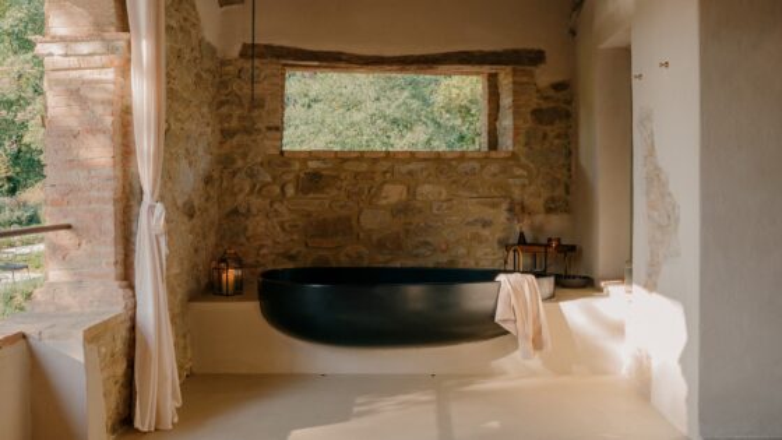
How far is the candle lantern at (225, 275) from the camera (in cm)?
495.7
